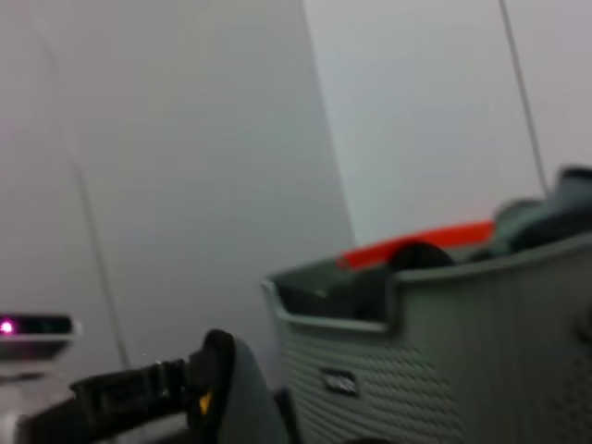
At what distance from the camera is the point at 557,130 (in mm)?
561

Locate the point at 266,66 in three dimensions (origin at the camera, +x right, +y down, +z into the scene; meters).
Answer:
(-0.056, -0.252, 0.896)

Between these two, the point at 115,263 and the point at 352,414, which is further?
the point at 115,263

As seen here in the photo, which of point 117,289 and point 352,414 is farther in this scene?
point 117,289

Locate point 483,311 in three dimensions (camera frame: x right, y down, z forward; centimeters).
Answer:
(10.4, 5.0, 32.3)

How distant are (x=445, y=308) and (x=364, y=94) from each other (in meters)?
0.551

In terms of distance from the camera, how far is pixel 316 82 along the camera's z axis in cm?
93.9

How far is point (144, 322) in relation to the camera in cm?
75.7

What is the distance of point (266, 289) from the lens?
0.580 meters

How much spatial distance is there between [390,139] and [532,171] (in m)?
0.244

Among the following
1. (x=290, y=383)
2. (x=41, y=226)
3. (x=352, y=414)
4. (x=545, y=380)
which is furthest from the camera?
(x=41, y=226)

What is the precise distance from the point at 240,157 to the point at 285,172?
0.078 meters

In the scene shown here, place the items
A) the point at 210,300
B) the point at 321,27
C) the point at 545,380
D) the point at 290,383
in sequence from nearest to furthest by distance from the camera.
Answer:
the point at 545,380
the point at 290,383
the point at 210,300
the point at 321,27

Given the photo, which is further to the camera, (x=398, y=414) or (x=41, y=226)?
(x=41, y=226)

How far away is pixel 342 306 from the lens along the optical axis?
1.584 ft

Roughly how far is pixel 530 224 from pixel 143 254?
0.517 meters

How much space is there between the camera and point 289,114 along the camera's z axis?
90.6cm

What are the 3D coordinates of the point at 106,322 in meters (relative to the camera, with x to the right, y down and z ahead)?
(-0.255, 0.129, 0.737)

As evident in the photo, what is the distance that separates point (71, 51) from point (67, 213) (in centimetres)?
21.9

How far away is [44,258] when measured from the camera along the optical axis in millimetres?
710

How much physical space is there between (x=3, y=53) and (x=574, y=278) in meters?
0.706

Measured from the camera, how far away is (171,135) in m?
0.806

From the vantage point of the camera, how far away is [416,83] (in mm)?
730
